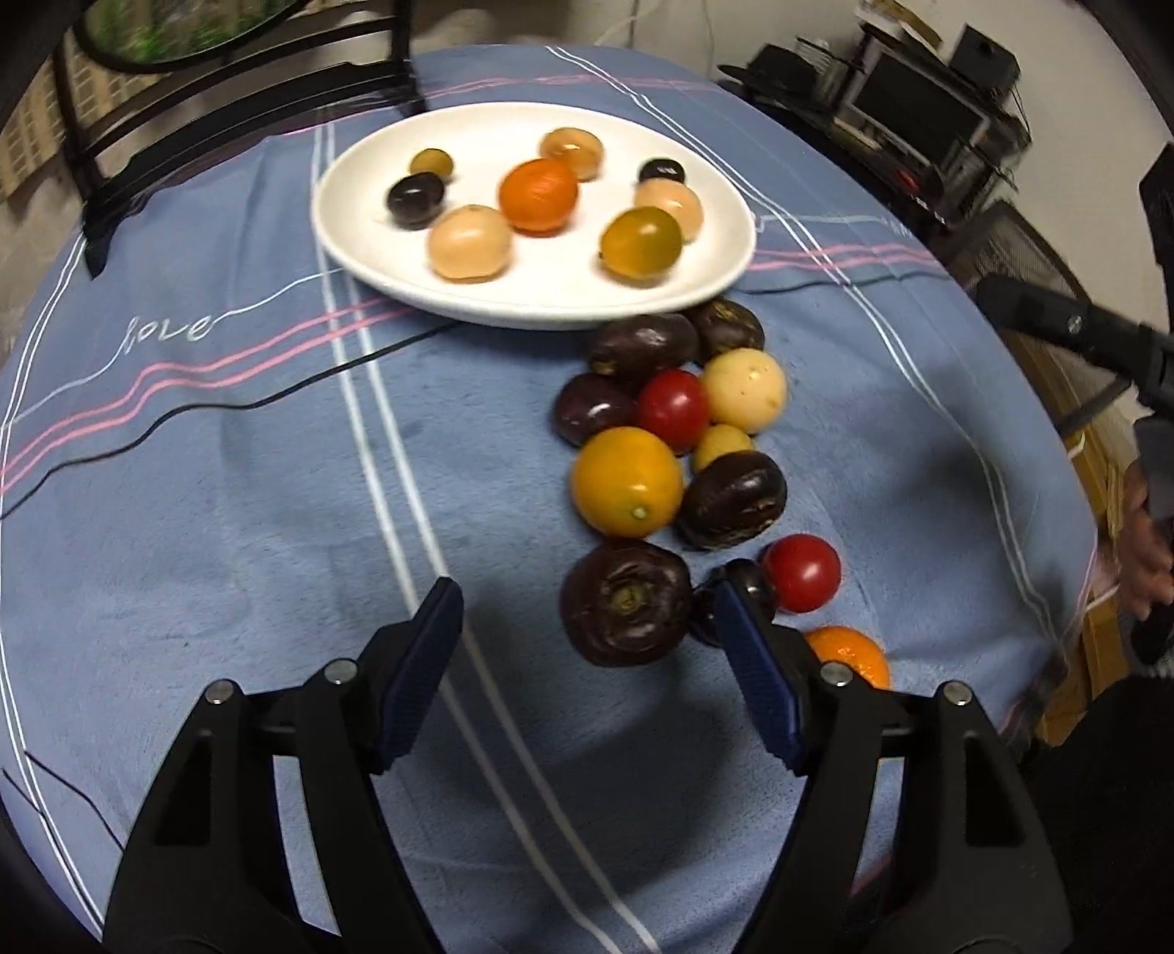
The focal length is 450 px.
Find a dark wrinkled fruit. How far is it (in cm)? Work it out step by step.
Location: (625, 597)
Endpoints: (560, 603), (690, 603)
Span in the image = 690 - 560 = 130 px
True span ~ 4.2 cm
Depth = focal length * true span / span in the image = 450 * 4.2 / 130 = 14.5 cm
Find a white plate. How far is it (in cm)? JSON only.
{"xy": [556, 286], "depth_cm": 20.8}
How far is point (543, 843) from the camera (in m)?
0.107
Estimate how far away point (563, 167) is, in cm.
20.4
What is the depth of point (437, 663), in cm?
9.2
